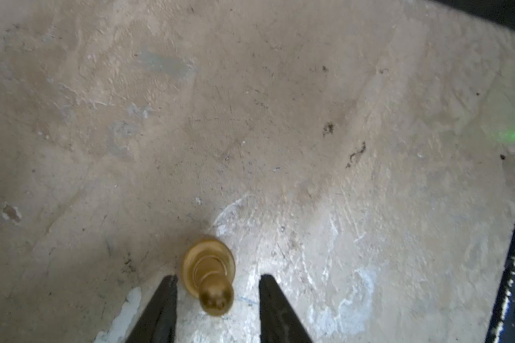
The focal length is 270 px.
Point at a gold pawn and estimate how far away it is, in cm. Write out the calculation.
Location: (208, 267)
Opposite edges: (205, 312), (209, 238)
Size in the image = √((209 − 205)² + (312 − 238)²) = 74 px
Physical size ≈ 3.2 cm
Distance from the camera = focal length × physical size / size in the image = 270 × 3.2 / 74 = 11.7 cm
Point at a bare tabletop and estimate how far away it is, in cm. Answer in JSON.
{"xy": [131, 90], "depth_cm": 13.7}
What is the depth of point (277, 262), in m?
0.138
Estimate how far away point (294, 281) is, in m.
0.138
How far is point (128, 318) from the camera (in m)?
0.124
